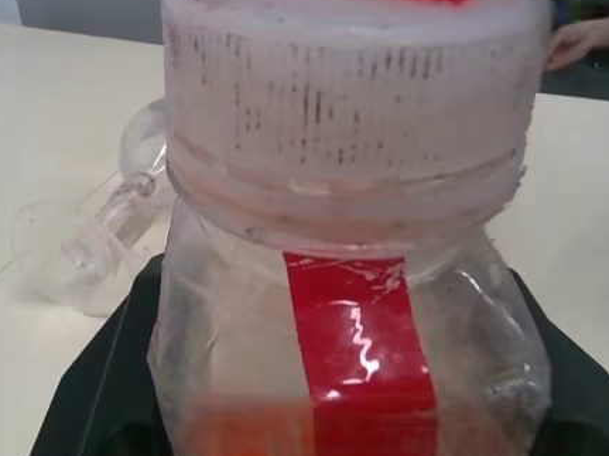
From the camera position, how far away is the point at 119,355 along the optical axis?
65mm

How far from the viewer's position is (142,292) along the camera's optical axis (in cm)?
7.2

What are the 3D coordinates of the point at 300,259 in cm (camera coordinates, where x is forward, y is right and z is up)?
(6.2, -0.1, -0.3)

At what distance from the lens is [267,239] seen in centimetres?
6.2

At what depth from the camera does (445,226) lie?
0.205ft

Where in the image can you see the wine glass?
[96, 236]

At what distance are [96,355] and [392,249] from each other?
0.037 metres

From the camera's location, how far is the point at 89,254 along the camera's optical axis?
311 mm

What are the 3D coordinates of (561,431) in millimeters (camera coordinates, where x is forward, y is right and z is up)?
(64, 28, -22)

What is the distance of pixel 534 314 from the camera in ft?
0.233

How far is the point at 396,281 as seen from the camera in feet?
0.204

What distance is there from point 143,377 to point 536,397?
1.71 inches

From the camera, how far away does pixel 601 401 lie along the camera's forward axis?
2.60 inches
